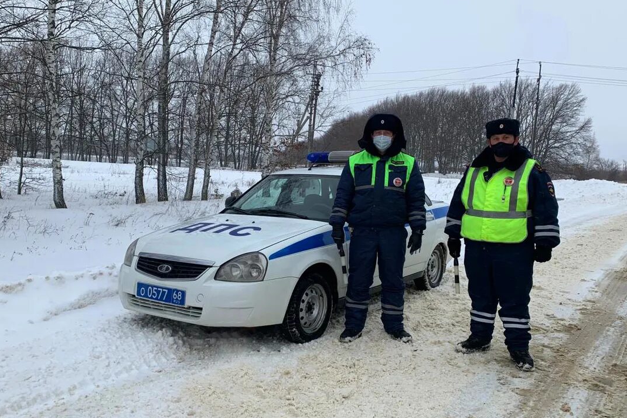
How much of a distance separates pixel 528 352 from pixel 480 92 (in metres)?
66.1

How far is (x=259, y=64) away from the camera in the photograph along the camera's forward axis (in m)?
15.4

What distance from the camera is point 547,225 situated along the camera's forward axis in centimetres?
378

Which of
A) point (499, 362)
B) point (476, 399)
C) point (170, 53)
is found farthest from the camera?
point (170, 53)

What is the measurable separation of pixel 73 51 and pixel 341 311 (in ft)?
114

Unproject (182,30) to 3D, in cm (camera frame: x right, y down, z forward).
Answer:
(-394, -535, 1434)

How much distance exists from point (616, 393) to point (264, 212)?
3.47 metres

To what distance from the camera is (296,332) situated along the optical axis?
4227 mm

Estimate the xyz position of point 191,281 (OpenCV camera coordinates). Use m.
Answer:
(-1.00, 0.59, 3.93)

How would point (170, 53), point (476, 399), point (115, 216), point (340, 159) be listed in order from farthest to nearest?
1. point (170, 53)
2. point (115, 216)
3. point (340, 159)
4. point (476, 399)

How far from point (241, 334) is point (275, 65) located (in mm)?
12233

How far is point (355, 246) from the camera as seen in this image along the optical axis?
4535mm

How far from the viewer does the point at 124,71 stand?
45.4 feet

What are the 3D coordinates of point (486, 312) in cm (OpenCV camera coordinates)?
(154, 92, 427)

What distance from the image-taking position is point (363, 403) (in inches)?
131

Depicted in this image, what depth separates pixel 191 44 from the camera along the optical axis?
13.9 meters

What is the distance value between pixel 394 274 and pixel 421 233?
460 mm

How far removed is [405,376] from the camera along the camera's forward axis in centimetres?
379

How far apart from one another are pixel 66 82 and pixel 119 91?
714cm

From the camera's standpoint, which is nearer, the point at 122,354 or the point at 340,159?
the point at 122,354

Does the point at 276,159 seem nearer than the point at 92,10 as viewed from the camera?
No

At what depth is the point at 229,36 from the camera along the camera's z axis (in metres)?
14.6
